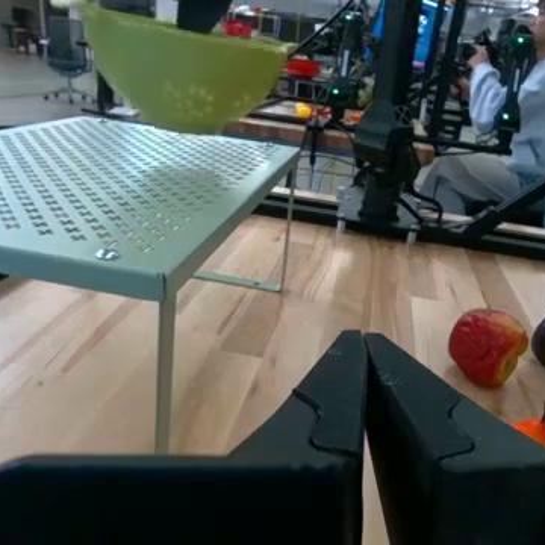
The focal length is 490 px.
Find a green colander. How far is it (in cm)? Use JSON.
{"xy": [196, 77], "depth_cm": 31.3}
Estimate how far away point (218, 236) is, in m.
0.251
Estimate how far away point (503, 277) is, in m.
0.653
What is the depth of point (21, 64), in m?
3.828
